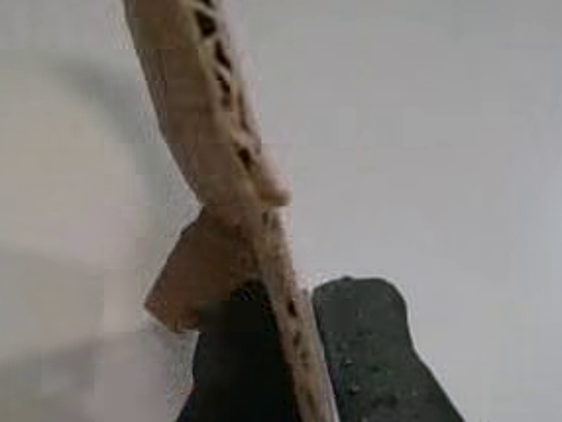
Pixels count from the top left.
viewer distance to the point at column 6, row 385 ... 164 mm
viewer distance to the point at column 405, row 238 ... 225 mm
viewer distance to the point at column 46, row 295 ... 189 mm
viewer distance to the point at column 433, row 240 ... 225 mm
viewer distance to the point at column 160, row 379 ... 170 mm
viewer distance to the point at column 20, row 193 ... 223 mm
